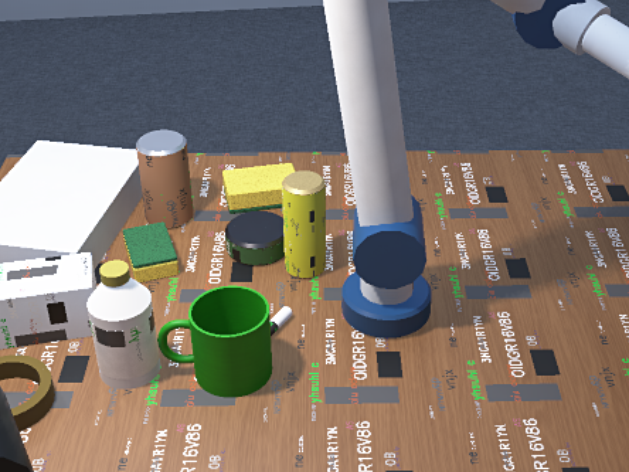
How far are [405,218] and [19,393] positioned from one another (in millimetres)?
467

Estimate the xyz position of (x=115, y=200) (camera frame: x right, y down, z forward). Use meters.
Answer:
(-0.265, -0.047, 1.302)

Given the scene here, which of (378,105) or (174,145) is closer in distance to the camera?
(378,105)

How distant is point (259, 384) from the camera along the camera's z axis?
107.3 centimetres

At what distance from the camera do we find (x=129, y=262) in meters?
1.271

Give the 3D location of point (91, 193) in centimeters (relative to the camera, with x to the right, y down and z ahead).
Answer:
(-29.8, -5.7, 130.7)

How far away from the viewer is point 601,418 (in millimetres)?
1030

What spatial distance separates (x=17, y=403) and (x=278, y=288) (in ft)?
1.110

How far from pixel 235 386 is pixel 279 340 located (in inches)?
4.08

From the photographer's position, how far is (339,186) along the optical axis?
1419mm

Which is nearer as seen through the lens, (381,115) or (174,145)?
(381,115)

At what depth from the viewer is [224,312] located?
110.3 centimetres

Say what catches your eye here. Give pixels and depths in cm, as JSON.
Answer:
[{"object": "sponge", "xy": [255, 187], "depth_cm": 135.4}, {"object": "can", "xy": [165, 177], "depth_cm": 128.3}]

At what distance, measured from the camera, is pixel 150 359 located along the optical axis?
3.527 feet

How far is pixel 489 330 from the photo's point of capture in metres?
1.150

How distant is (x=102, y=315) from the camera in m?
1.025

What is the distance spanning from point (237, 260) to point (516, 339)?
1.220 feet
